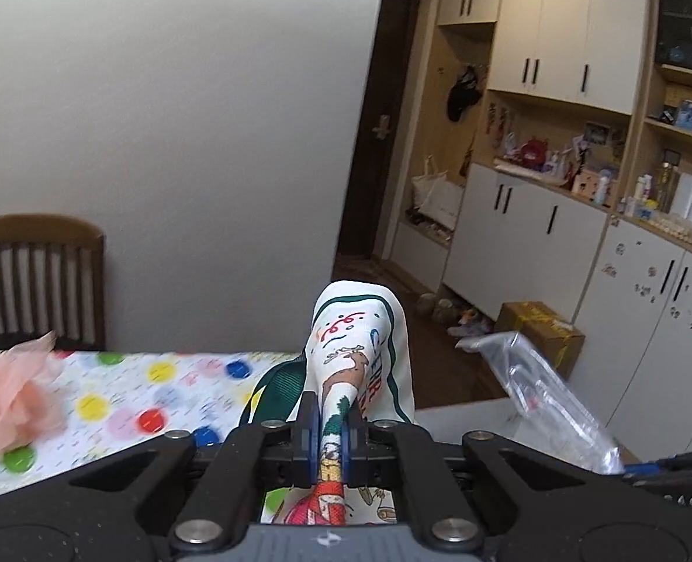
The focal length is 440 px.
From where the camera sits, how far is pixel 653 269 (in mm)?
1484

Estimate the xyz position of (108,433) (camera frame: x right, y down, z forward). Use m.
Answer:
(-0.271, 0.173, 0.426)

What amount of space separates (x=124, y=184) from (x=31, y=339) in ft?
1.69

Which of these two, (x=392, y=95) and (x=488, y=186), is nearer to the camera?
(x=488, y=186)

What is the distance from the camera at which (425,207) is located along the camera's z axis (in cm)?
302.2

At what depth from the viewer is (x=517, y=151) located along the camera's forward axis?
244.9cm

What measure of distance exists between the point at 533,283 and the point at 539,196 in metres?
0.44

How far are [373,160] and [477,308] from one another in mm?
1319

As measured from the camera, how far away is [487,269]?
2.38 meters

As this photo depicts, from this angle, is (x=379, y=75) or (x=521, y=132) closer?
(x=521, y=132)

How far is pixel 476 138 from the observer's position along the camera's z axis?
7.993ft

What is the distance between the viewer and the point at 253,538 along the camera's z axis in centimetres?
5.6

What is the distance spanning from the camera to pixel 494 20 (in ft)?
7.10

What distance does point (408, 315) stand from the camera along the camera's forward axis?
2.65 metres

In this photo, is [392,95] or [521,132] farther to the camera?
[392,95]

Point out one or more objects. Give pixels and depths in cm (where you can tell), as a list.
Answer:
- wooden chair (37,276): 100.7 cm
- polka-dot tablecloth (144,393): 50.4 cm
- pink mesh pouf (13,402)

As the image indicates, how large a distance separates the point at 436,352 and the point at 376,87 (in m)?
1.84

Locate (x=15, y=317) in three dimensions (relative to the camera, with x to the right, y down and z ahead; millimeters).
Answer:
(-956, 97, 1004)
